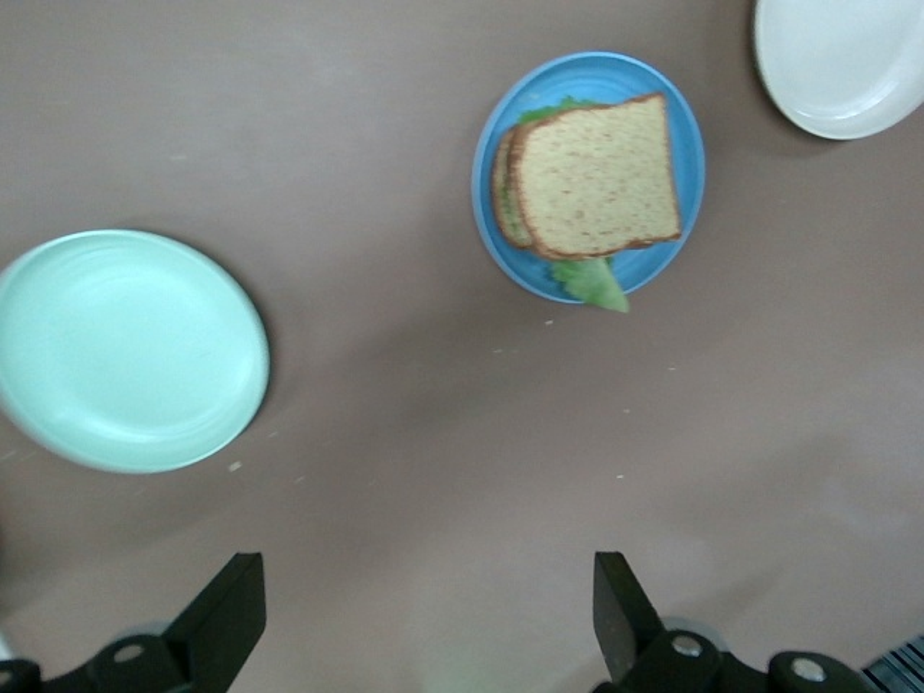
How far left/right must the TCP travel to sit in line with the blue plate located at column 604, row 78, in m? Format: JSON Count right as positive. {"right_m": 0.12}
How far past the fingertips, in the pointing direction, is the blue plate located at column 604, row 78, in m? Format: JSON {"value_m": 0.32}
